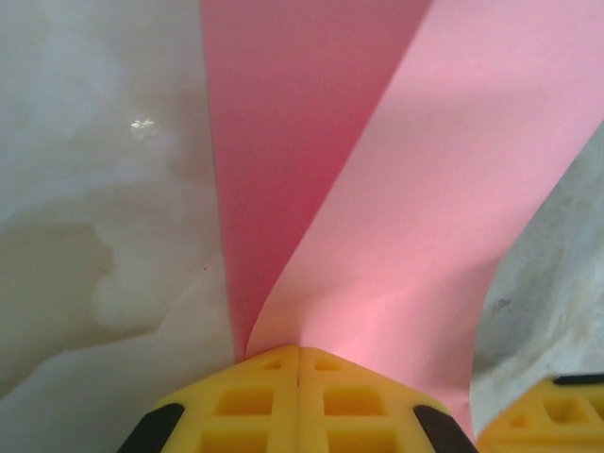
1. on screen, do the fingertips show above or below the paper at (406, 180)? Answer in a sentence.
In the picture, the fingertips are below the paper at (406, 180).
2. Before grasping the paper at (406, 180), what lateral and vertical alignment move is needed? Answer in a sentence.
For a straight-on approach to the paper at (406, 180), shift the end effector 2.8 cm right and 4.1 cm up.
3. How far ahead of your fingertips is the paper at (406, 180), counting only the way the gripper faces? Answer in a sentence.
The approach-axis offset between the TCP and the paper at (406, 180) is 2.3 cm.
